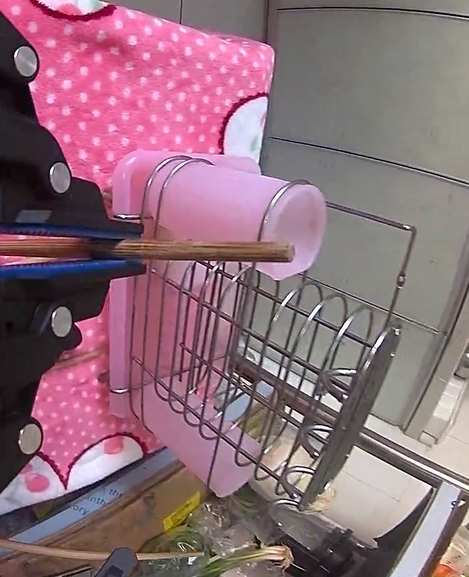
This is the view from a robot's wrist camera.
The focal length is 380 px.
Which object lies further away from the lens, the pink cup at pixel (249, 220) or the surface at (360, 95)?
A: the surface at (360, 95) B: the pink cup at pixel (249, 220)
A: the surface at (360, 95)

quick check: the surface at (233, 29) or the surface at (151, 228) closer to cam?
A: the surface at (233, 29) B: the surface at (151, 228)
B: the surface at (151, 228)

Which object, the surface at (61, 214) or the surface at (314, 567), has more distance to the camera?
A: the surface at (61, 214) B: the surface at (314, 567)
B: the surface at (314, 567)

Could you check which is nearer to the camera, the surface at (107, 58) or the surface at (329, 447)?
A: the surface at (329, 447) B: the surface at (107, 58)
A: the surface at (329, 447)

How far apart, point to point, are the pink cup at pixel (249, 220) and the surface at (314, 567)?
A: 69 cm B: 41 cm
A: 69 cm

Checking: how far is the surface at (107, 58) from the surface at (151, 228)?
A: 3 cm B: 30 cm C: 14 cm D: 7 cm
C: 14 cm

